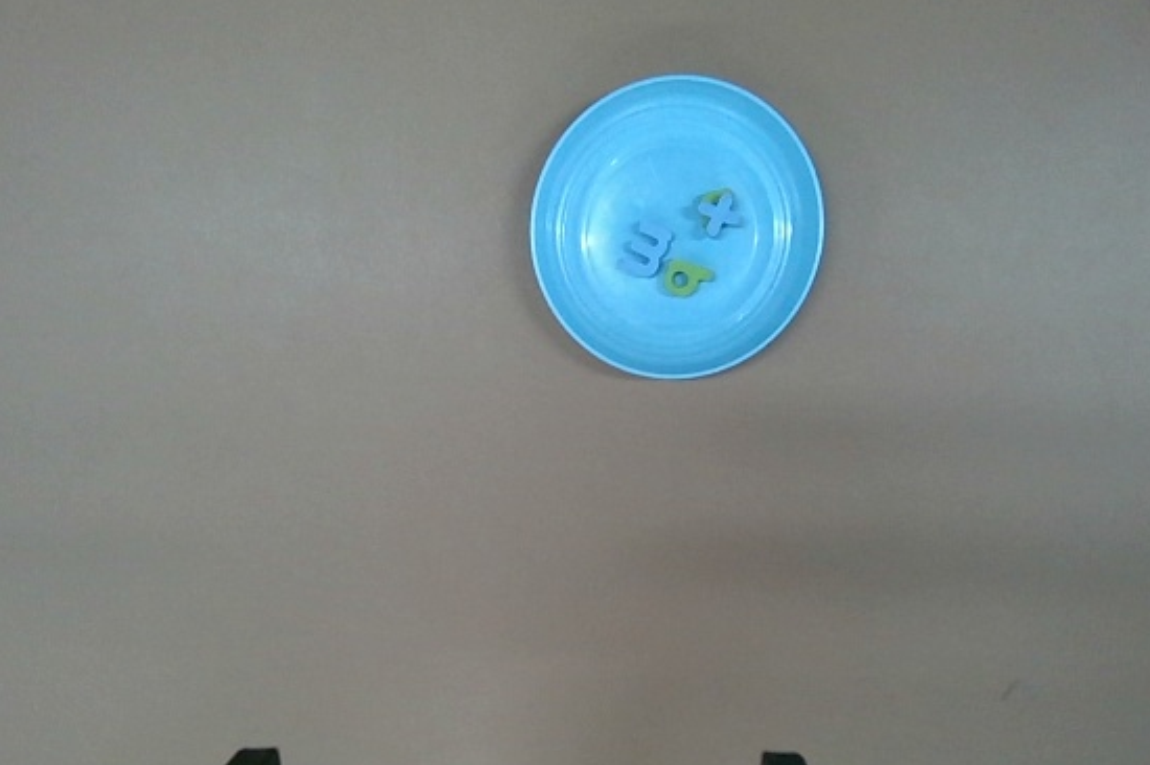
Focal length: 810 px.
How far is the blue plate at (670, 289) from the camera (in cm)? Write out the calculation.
Physical span ≈ 19.8 cm
Edges: (677, 76), (677, 377)
Span in pixels = 377 - 76 = 301 px
Depth = focal length * physical span / span in pixels = 810 * 19.8 / 301 = 53.3 cm
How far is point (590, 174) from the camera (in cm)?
56.0
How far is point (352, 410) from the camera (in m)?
0.609
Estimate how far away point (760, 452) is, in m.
0.607
